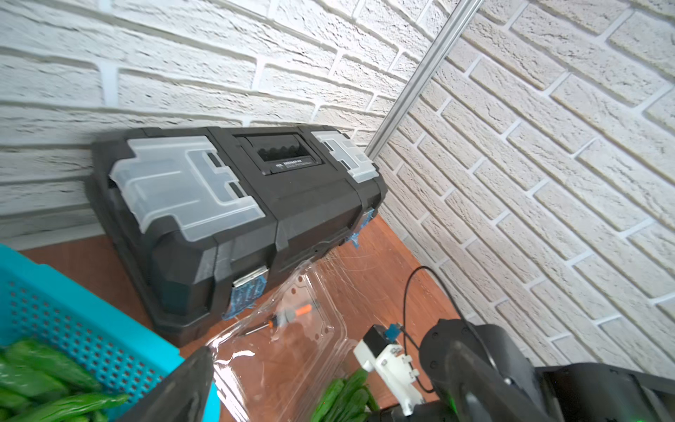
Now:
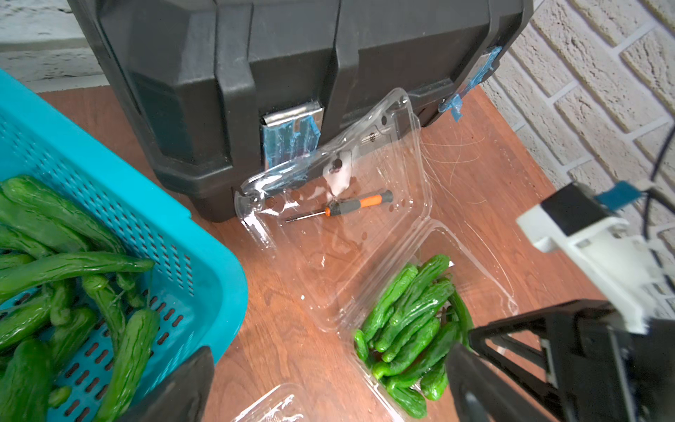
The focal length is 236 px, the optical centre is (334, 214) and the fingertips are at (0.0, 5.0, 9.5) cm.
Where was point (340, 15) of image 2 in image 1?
[277, 228]
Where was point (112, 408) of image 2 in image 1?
out of view
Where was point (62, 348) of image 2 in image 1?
out of view
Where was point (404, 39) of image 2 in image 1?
[313, 227]
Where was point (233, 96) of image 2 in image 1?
[221, 281]
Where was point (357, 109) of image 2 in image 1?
[289, 259]
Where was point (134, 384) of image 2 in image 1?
out of view
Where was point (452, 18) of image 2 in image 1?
[339, 208]
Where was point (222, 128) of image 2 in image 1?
[208, 295]
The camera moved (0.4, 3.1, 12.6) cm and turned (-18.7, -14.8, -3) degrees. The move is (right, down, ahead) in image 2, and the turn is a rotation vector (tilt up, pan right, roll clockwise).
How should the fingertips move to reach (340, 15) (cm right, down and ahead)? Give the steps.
Match in image 1: (277, 228)
Lens distortion: small, but non-square pixels can throw off triangulation
Depth by eye ~ 13.2 cm
Right of the camera ~ 0.3 cm
Down from the camera ~ -10.4 cm
Offset = (right, down, depth) - fingertips = (0.3, -10.4, 13.2) - (0.0, 5.0, 9.5) = (0.3, -15.4, 3.7) cm
Between the fingers? no
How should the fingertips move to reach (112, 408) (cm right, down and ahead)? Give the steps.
Match in image 1: out of view, so can't triangulate
Depth by eye ~ 15.5 cm
Right of the camera ~ -14.7 cm
Down from the camera ~ 12.0 cm
Offset = (right, down, depth) - fingertips = (-14.7, 12.0, 15.5) - (0.0, 5.0, 9.5) = (-14.7, 7.0, 6.0) cm
Between the fingers? no
